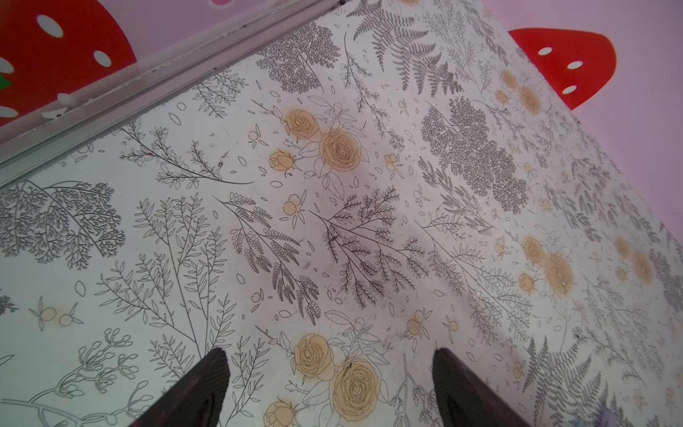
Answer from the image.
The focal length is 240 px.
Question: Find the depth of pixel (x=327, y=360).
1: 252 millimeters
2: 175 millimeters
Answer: 2

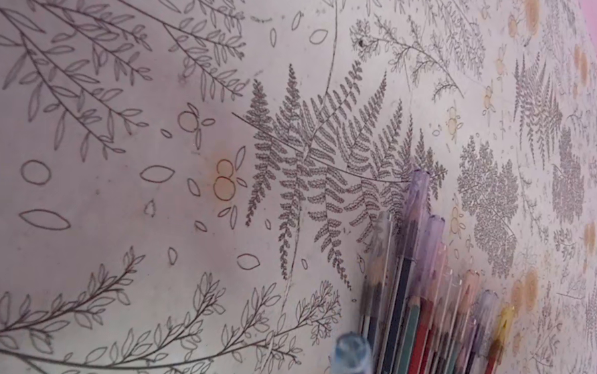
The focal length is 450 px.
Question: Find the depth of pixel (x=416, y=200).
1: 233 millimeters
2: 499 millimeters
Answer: 1

